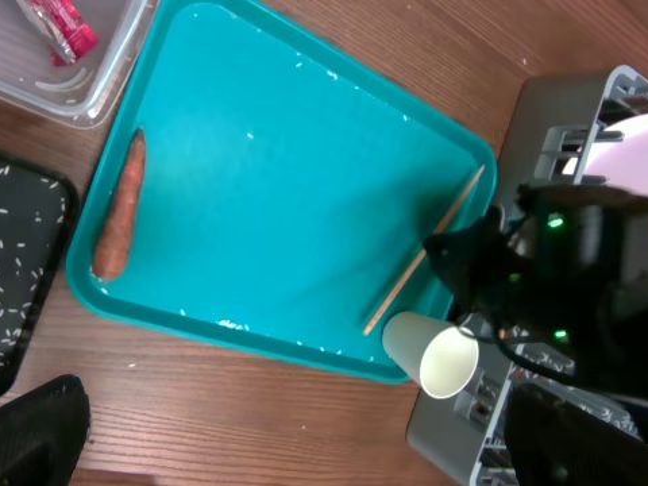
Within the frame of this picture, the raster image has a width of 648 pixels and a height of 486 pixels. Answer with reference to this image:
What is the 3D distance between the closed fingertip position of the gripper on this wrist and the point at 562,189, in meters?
0.29

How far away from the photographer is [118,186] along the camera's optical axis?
13.73 inches

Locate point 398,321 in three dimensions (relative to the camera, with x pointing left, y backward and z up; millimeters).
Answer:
(-83, -500, -89)

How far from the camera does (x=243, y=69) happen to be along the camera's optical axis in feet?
1.29

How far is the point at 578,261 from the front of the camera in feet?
0.99

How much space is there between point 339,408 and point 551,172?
1.172ft

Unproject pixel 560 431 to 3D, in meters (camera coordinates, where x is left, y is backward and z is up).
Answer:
(-0.041, -0.079, -0.033)

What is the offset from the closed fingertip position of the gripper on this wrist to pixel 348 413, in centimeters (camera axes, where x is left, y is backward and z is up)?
(-3.5, -42.5, -16.8)

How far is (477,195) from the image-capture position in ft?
1.77

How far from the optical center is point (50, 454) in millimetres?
79

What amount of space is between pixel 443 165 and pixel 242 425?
0.36m

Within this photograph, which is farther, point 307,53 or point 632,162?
point 632,162

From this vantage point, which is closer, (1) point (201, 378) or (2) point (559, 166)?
(1) point (201, 378)

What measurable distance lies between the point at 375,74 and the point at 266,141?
0.13m

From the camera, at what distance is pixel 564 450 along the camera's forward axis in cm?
7.7

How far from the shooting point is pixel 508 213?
526 mm

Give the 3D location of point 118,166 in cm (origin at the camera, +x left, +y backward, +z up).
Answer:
(16.9, -35.0, 6.3)

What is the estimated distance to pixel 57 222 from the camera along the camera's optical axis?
1.126 ft

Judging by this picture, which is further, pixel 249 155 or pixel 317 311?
pixel 317 311

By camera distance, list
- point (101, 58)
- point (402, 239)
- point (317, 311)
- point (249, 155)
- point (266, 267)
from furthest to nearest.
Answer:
point (402, 239) → point (317, 311) → point (266, 267) → point (249, 155) → point (101, 58)

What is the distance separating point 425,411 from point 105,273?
40.8 cm

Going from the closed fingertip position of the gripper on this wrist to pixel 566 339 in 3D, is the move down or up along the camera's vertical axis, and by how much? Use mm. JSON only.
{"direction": "down", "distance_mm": 33}

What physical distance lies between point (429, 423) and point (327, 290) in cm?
21.9

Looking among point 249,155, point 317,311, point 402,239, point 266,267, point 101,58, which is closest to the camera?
point 101,58

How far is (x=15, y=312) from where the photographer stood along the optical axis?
13.41 inches

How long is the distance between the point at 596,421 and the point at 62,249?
1.233 feet

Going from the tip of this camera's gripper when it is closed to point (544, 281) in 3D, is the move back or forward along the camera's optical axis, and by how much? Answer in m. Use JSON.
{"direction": "forward", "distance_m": 0.238}
